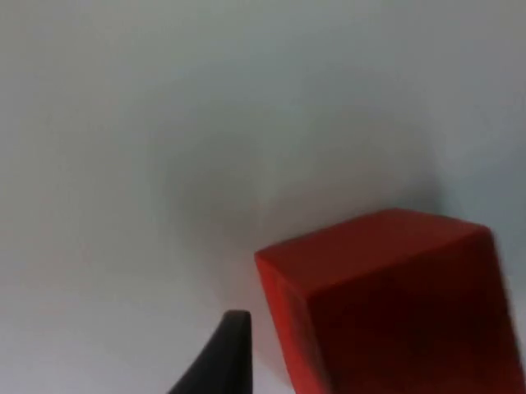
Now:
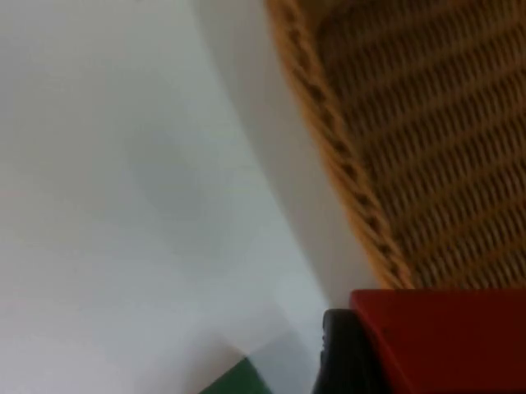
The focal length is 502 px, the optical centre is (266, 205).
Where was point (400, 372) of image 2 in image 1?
on the gripper
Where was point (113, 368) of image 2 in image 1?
out of view
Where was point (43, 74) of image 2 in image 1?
out of view
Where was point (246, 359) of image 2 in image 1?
out of view
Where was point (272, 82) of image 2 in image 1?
out of view
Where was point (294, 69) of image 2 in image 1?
out of view
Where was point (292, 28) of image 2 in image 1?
out of view
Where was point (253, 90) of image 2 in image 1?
out of view
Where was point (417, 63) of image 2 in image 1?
out of view
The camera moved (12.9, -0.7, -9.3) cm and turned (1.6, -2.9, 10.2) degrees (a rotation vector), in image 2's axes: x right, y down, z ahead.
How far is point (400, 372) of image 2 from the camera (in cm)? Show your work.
In image 1: it moves with the camera, so can't triangulate
Estimated depth: about 7.8 cm
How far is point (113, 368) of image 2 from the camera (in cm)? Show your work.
In image 1: out of view, so can't triangulate
Estimated depth: about 26.3 cm
